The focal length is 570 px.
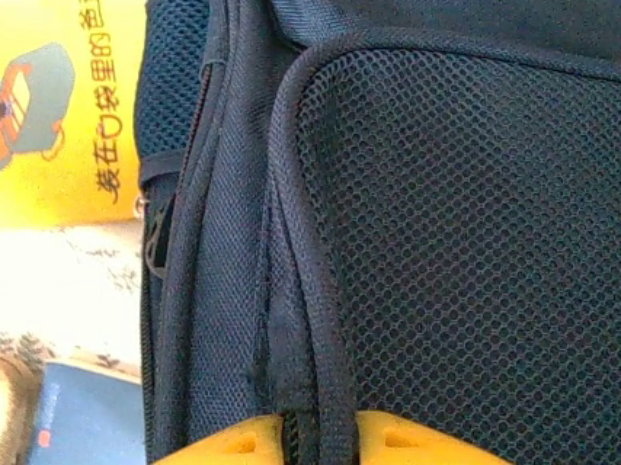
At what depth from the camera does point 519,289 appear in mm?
128

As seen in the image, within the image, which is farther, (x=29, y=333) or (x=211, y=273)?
(x=29, y=333)

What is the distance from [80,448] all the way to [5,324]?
9.1cm

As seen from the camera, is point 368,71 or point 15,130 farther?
point 15,130

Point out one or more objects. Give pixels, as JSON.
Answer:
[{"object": "mesh panel", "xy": [525, 285]}]

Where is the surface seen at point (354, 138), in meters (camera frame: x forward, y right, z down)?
(0.123, 0.009, -0.020)

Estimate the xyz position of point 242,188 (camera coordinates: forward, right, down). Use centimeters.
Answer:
(11.9, -1.4, -0.9)

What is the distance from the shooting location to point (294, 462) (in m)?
0.084

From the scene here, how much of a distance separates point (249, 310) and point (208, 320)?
1.1 cm

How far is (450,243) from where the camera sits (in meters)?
0.125

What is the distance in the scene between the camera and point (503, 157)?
0.136 metres

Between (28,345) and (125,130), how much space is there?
0.424 ft

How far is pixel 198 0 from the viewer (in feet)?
0.573

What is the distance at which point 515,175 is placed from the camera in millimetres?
136

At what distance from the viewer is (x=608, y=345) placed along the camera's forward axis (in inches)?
5.11

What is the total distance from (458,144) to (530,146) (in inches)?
0.77

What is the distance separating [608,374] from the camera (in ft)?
0.419

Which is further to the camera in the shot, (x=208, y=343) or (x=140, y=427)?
(x=140, y=427)
